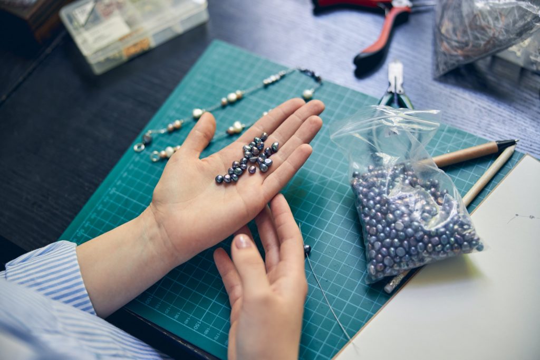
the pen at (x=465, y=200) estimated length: 164 millimeters.
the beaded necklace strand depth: 541 millimeters.
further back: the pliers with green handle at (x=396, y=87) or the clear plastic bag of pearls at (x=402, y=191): The pliers with green handle.
